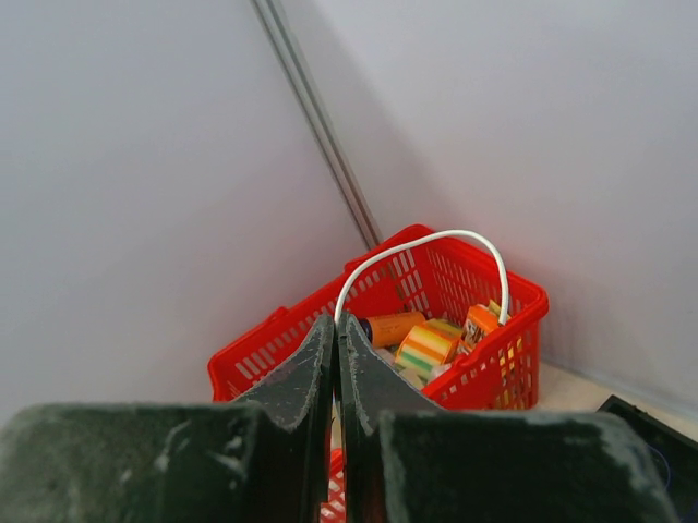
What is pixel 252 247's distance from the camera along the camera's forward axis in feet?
2.440

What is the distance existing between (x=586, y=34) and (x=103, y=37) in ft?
1.862

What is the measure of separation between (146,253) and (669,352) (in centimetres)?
74.2

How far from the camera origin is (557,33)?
0.413 meters

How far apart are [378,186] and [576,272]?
1.207 ft

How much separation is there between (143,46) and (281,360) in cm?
52.3

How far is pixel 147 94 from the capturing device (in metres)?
0.593

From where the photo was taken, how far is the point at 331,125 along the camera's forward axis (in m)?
0.766

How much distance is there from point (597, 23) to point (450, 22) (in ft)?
0.524

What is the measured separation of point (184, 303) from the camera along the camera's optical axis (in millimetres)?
691

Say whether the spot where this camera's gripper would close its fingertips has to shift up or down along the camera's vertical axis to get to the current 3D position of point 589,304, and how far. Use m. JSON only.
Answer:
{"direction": "down", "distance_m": 0.036}

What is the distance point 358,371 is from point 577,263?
570 millimetres

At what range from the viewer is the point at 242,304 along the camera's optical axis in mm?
756

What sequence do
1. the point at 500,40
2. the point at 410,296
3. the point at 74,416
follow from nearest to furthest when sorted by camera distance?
the point at 74,416 < the point at 500,40 < the point at 410,296

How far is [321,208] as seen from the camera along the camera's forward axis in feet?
2.675

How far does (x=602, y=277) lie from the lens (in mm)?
557

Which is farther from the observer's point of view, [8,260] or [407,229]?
[407,229]

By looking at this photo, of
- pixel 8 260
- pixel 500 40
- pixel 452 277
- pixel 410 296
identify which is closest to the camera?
pixel 500 40

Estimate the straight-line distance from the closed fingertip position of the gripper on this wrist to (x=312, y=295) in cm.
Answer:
59.3

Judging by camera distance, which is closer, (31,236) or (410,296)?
(31,236)

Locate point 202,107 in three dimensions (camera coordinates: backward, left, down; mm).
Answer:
(-642, 221, -239)

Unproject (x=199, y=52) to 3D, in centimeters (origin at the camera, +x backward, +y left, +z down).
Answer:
(-62.2, 22.0, -31.2)

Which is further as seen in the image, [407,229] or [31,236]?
[407,229]

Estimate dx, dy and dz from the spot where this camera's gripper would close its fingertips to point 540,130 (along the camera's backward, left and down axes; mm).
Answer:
(-341, -225, -176)

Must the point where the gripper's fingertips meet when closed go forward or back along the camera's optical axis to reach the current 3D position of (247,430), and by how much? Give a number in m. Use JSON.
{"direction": "back", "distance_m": 0.116}

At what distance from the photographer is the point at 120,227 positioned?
0.608 meters

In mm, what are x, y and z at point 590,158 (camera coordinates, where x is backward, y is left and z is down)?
(-468, -267, -118)
